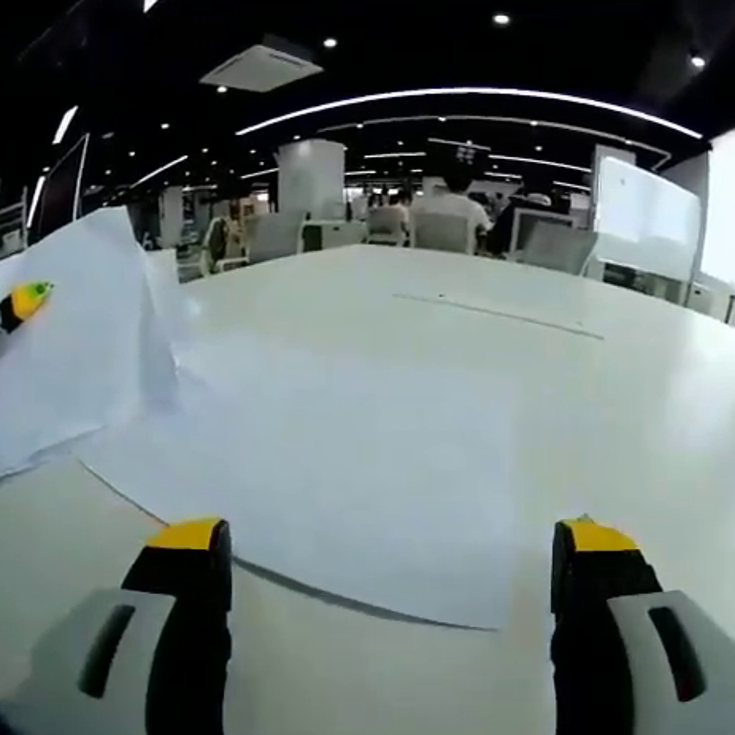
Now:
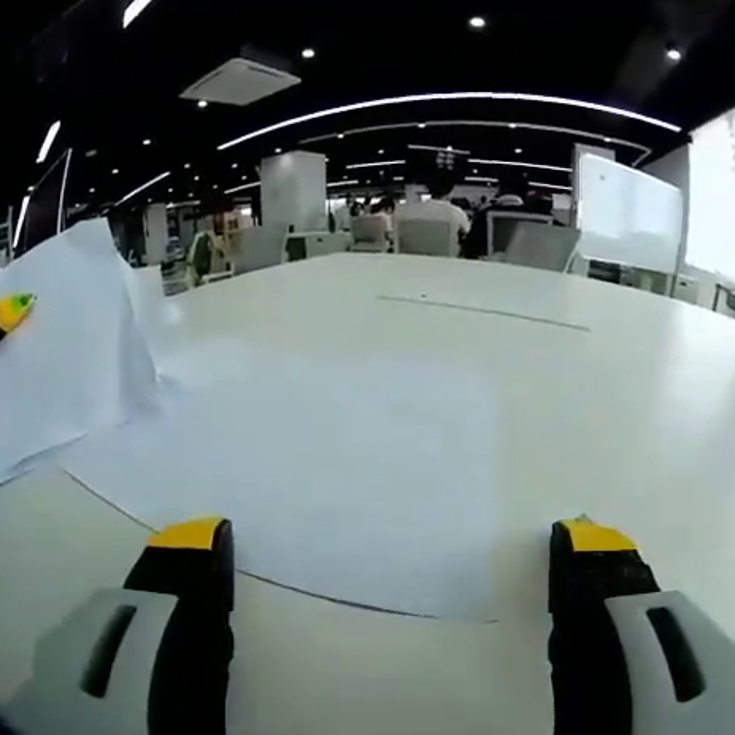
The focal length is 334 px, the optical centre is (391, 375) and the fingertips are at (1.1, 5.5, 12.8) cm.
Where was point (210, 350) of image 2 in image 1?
[229, 343]
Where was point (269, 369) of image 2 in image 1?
[288, 366]
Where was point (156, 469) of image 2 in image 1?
[174, 464]
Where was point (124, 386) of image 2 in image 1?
[143, 379]
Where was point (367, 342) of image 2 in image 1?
[386, 342]
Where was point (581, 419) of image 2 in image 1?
[592, 429]
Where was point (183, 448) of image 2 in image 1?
[202, 445]
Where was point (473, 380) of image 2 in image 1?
[489, 386]
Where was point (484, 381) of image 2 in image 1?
[500, 388]
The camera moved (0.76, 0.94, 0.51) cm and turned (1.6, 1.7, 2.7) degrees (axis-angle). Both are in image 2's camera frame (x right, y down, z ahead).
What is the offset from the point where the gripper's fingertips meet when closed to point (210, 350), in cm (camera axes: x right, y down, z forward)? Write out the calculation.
In image 1: (229, 343)
Lens distortion: too large to triangulate
Depth by eye ≈ 29.8 cm
Right of the camera ≈ -18.0 cm
Down from the camera ≈ -2.5 cm
From the fingertips = (right, down, depth) - fingertips = (-18.0, -2.5, 29.8) - (1.1, 5.5, 12.8) = (-19.1, -8.0, 17.0) cm
Between the fingers? no
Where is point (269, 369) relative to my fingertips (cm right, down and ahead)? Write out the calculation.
In image 1: (288, 366)
Lens distortion: too large to triangulate
Depth by eye ≈ 25.9 cm
Right of the camera ≈ -9.9 cm
Down from the camera ≈ -0.5 cm
From the fingertips = (right, down, depth) - fingertips = (-9.9, -0.5, 25.9) - (1.1, 5.5, 12.8) = (-11.0, -6.0, 13.1) cm
Between the fingers? no
